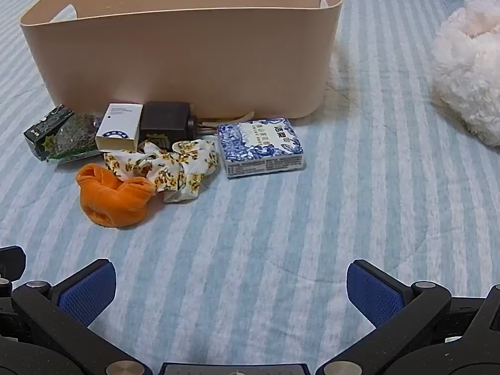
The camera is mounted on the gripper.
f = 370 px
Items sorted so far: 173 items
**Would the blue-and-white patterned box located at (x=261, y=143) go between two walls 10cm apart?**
yes

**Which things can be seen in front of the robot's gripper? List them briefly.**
Bin, small boxes, dark block, green packet, floral fabric, orange fabric item, fluffy object

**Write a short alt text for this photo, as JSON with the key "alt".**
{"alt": "A gripper facing a bin and a cluster of small household items on bedding"}

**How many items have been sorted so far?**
173 items

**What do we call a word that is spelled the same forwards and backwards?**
A word that reads the same in both directions is called a palindrome.

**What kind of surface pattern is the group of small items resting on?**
A striped cloth

